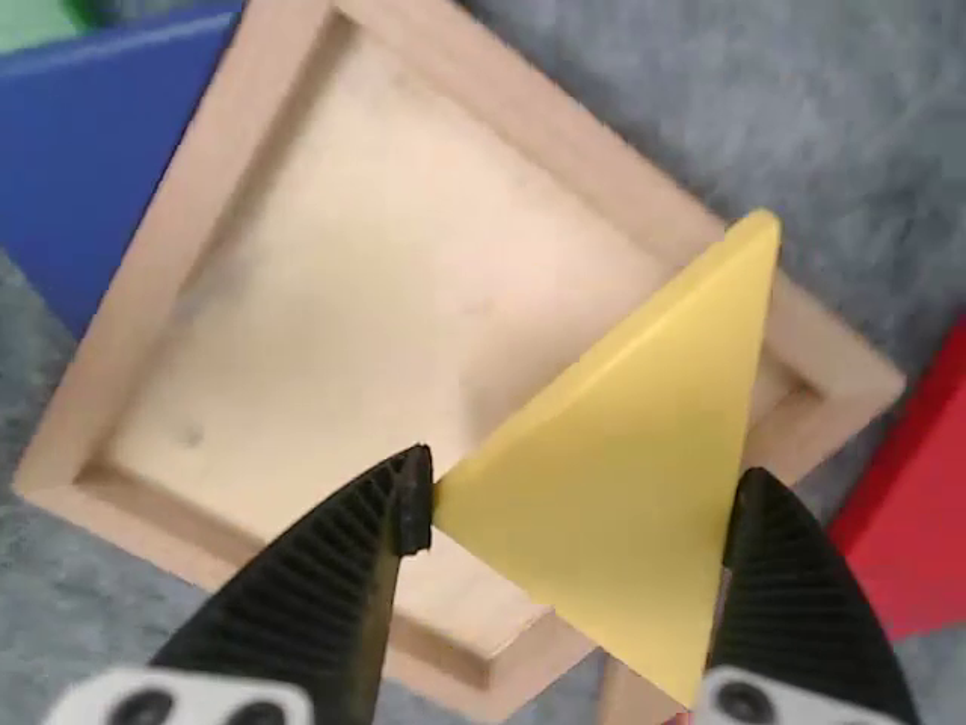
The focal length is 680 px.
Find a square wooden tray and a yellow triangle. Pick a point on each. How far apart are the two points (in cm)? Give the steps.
Square wooden tray: pixel (165, 257), depth ~ 13.1 cm
Yellow triangle: pixel (621, 482), depth ~ 11.3 cm
Difference across the image ~ 9.2 cm
Depth difference = 13.1 - 11.3 = 1.8 cm
Distance = sqrt(difference across the image**2 + depth difference**2) = sqrt(9.2**2 + 1.8**2) = 9.4 cm
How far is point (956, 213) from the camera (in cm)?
12.4
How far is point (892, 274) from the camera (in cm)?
12.9
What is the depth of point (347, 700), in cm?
7.7
